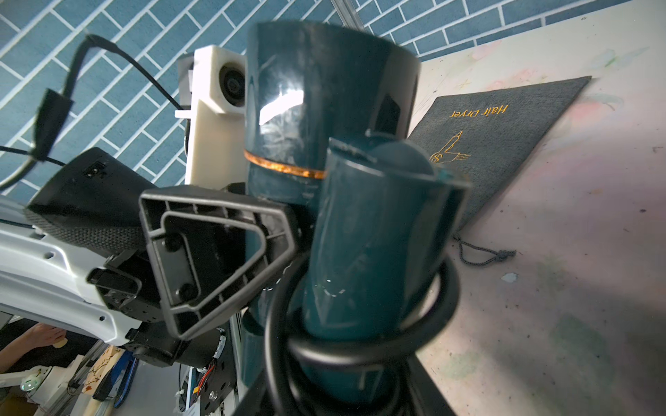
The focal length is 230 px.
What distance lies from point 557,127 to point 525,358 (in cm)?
24.6

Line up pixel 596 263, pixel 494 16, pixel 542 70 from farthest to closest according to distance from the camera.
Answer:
pixel 494 16
pixel 542 70
pixel 596 263

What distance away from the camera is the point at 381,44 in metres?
0.061

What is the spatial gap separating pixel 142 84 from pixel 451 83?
2.146ft

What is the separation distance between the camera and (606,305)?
171 mm

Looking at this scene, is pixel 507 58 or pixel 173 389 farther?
pixel 173 389

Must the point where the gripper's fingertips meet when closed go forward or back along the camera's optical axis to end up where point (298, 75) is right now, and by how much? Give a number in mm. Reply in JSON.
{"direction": "back", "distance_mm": 32}

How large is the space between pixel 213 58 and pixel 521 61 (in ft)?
1.542

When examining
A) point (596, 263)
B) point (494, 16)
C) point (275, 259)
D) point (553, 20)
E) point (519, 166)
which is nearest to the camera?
point (275, 259)

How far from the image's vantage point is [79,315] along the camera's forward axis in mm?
292

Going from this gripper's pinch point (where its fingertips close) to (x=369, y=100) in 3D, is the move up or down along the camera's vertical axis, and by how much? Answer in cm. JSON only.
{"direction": "up", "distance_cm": 8.0}

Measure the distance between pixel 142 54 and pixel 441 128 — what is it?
2.046ft

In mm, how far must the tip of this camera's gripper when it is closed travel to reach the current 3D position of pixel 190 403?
473

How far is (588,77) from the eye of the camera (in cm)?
27.9

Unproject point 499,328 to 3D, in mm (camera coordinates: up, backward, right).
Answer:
(-91, -202, 142)

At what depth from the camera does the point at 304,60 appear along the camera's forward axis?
0.062 metres

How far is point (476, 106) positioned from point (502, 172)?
158 mm

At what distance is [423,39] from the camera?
22.74 inches

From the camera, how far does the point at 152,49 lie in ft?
1.639

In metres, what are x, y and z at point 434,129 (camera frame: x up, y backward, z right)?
(0.144, -0.418, 0.175)

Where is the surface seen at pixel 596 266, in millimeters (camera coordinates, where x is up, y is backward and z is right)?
(-38, -186, 208)

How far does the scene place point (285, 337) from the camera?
0.063 m

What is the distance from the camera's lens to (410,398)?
69mm

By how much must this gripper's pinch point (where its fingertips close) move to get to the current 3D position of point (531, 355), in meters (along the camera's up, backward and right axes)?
(-0.050, -0.086, 0.151)

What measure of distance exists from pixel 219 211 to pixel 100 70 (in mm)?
637

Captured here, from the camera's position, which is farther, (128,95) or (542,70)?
(128,95)

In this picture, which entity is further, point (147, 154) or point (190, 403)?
point (147, 154)
